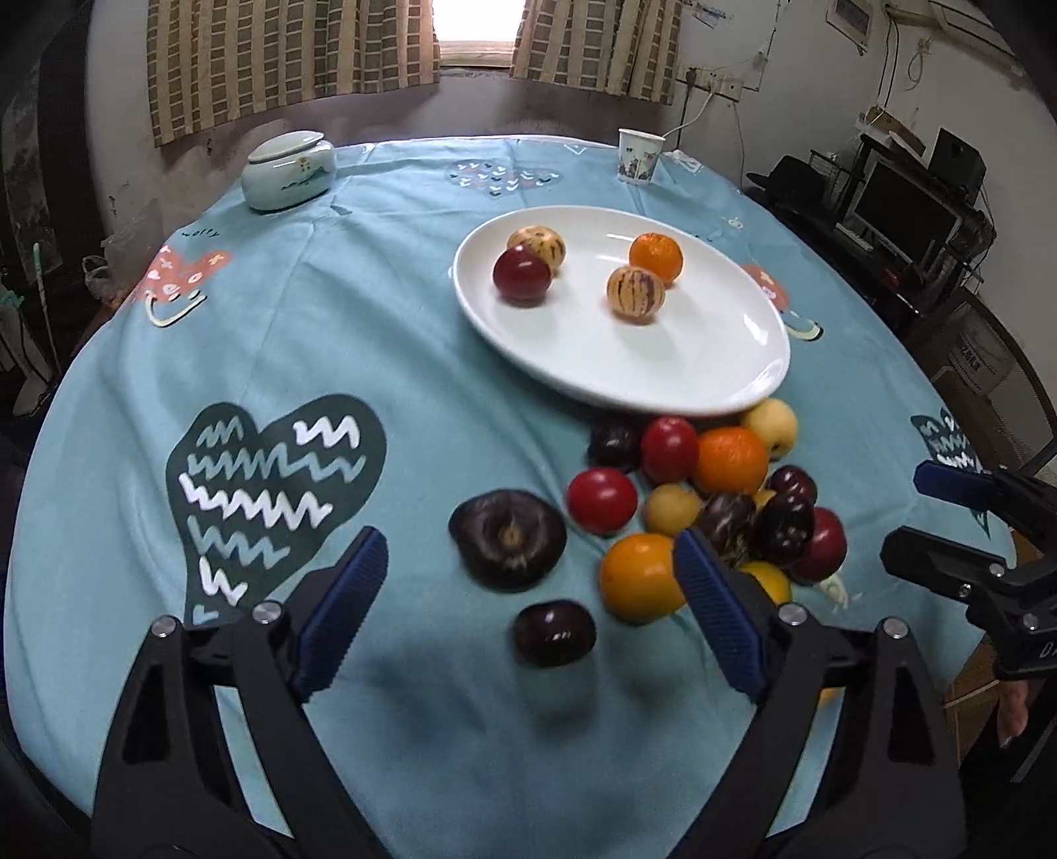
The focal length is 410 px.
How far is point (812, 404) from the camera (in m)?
0.264
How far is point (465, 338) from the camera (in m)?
0.260
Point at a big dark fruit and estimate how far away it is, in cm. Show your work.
Location: (508, 535)
Endpoints: (463, 560), (561, 514)
Span in the image = √((561 − 463)² + (560 − 514)²) = 108 px
Actual span ≈ 4.6 cm
Distance from the camera = focal length × actual span ÷ span in the image = 410 × 4.6 ÷ 108 = 17.5 cm
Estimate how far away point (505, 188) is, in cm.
45.9
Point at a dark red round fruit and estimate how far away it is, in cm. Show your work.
Location: (600, 499)
Endpoints: (577, 475), (626, 524)
Span in the image = √((626 − 577)² + (524 − 475)²) = 69 px
Actual span ≈ 3.2 cm
Distance from the camera = focal length × actual span ÷ span in the image = 410 × 3.2 ÷ 69 = 19.0 cm
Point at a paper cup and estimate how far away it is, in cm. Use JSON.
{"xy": [640, 150], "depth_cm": 48.7}
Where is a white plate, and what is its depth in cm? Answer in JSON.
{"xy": [713, 350], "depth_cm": 27.9}
